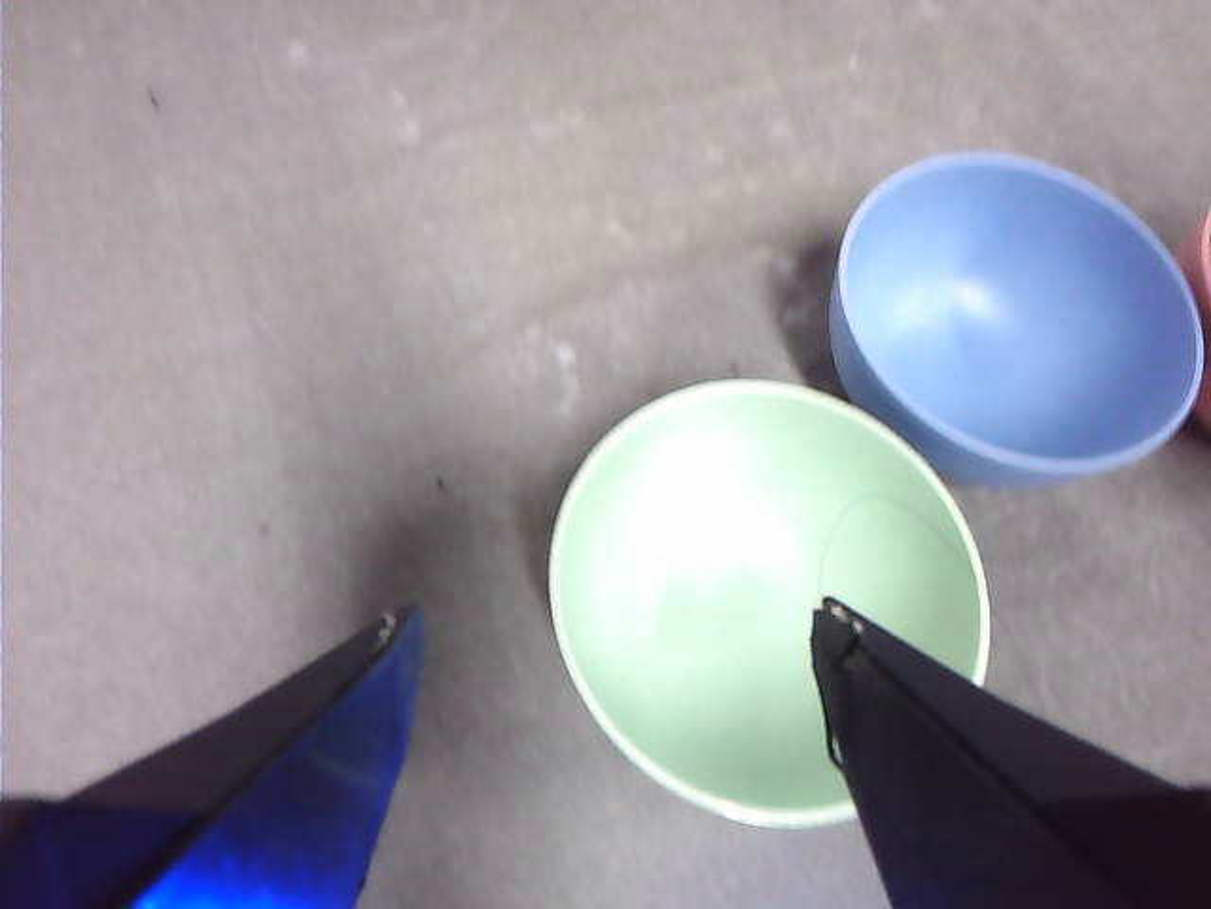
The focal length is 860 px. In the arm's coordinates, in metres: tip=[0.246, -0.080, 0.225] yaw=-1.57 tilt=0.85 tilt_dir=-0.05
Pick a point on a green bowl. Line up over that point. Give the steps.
Green bowl: pixel (733, 502)
Where the gripper would land: (586, 799)
Error right in the picture ≈ 0.059 m
Error up in the picture ≈ 0.115 m
Picture right, in the arm's axes = (cos(yaw), sin(yaw)) = (cos(-1.57), sin(-1.57)) = (0.001, -1.000)
Picture up, in the arm's axes = (-sin(yaw), cos(yaw)) = (1.000, 0.001)
Move = error right * picture right + error up * picture up = 0.059 * (0.001, -1.000) + 0.115 * (1.000, 0.001) = (0.115, -0.059) m
Goal = tip + move = (0.246, -0.080) + (0.115, -0.059) = (0.361, -0.139) m
Distance to move = sqrt(0.115^2 + (-0.059)^2) = 0.129 m
Already lined up (within 0.02 m)? 0.129 >= 0.02, so no
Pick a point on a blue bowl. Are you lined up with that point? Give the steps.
Blue bowl: pixel (1015, 320)
Where the gripper would land: (586, 799)
Error right in the picture ≈ 0.201 m
Error up in the picture ≈ 0.213 m
Picture right, in the arm's axes = (cos(yaw), sin(yaw)) = (cos(-1.57), sin(-1.57)) = (0.001, -1.000)
Picture up, in the arm's axes = (-sin(yaw), cos(yaw)) = (1.000, 0.001)
Move = error right * picture right + error up * picture up = 0.201 * (0.001, -1.000) + 0.213 * (1.000, 0.001) = (0.213, -0.201) m
Goal = tip + move = (0.246, -0.080) + (0.213, -0.201) = (0.459, -0.281) m
Distance to move = sqrt(0.213^2 + (-0.201)^2) = 0.293 m
Lined up (within 0.02 m)? 0.293 >= 0.02, so no
